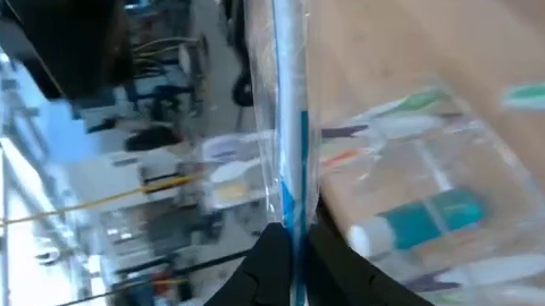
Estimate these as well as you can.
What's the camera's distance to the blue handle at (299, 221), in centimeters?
Roughly 10.1 cm.
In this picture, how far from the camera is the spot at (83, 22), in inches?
The spot at (83, 22) sits about 6.2 in away.
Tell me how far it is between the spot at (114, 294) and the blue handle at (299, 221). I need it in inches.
I'd say 123.1 in.
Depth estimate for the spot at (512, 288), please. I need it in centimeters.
About 24.2 cm.
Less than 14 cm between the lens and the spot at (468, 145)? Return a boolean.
False
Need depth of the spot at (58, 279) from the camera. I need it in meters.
The spot at (58, 279) sits about 3.404 m away.
